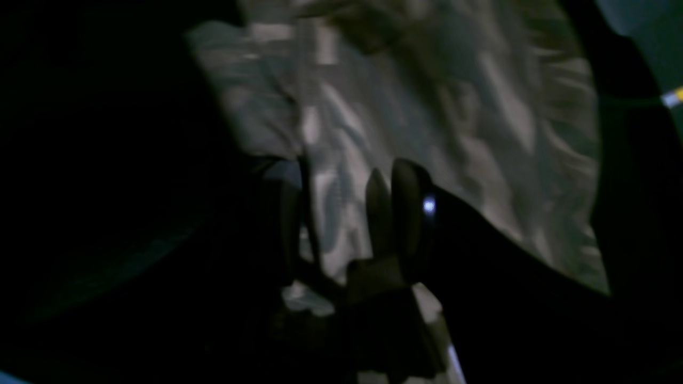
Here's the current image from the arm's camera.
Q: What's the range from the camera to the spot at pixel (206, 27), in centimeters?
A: 14.4 cm
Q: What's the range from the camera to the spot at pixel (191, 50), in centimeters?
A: 14.2 cm
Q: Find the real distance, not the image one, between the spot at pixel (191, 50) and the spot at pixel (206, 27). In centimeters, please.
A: 1.4 cm
